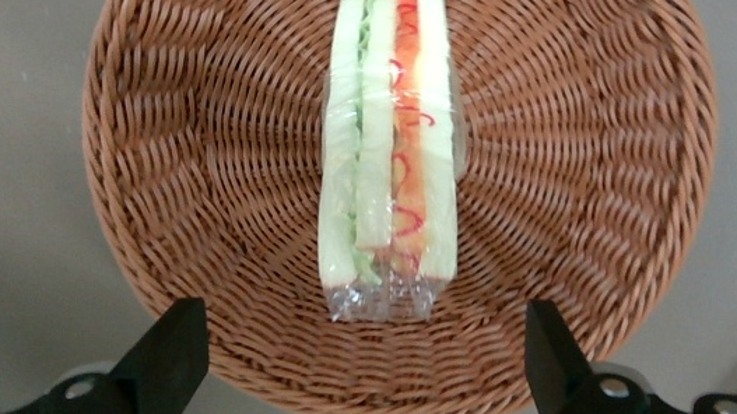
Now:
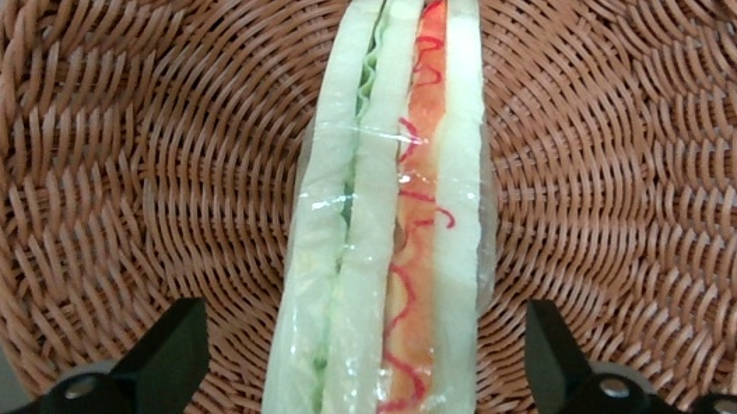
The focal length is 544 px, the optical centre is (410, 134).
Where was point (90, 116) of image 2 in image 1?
[164, 98]
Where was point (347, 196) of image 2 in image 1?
[358, 112]
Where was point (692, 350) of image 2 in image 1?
[640, 220]
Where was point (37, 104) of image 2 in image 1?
[129, 89]
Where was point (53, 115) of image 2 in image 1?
[140, 98]
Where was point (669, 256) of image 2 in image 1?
[618, 155]
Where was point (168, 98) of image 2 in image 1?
[218, 80]
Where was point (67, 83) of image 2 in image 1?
[147, 73]
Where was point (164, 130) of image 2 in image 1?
[217, 105]
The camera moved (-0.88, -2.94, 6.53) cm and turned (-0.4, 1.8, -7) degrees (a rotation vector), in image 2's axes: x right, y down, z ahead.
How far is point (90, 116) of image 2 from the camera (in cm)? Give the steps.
In image 1: (164, 98)
Lens distortion: small
With the camera's turn undone = (164, 98) rotated by (0.4, -1.8, 7) degrees = (150, 62)
Parallax in x = 150 − 90 = 60 px
Pixels from centre = 150 − 410 = -260 px
Depth = (focal length × move right − pixels from centre × move ahead) ÷ parallax = (544 × (-0.88) − (-260) × 6.53) ÷ 60 = (-478.72 − (-1697.8)) ÷ 60 = 1219.08 ÷ 60 = 20.3 cm
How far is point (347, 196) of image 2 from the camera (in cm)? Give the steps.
In image 1: (358, 112)
Lens distortion: small
With the camera's turn undone = (358, 112) rotated by (0.4, -1.8, 7) degrees = (344, 101)
Parallax in y = 101 − 196 = -95 px
Pixels from centre = 101 − 134 = -33 px
Depth = (focal length × move down − pixels from centre × move ahead) ÷ parallax = (544 × (-2.94) − (-33) × 6.53) ÷ (-95) = (-1599.36 − (-215.49)) ÷ (-95) = -1383.87 ÷ (-95) = 14.6 cm
